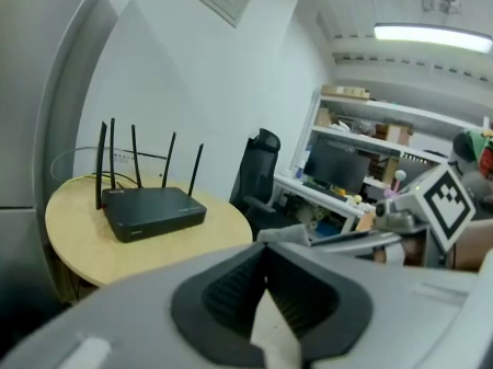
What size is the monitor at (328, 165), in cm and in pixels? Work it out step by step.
Real span ≈ 57.0 cm
Edge pixels: (309, 159), (364, 176)
Span in pixels = √((364 - 309)² + (176 - 159)²) = 58 px
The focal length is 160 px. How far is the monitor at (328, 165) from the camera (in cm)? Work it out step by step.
Distance = focal length · real span / span in pixels = 160 · 57.0 / 58 = 157.2 cm
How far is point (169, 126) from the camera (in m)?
0.703
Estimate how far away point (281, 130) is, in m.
1.726
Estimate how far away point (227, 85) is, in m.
0.850
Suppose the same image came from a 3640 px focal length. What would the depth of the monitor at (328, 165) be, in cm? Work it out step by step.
Distance = focal length · real span / span in pixels = 3640 · 57.0 / 58 = 3577.2 cm
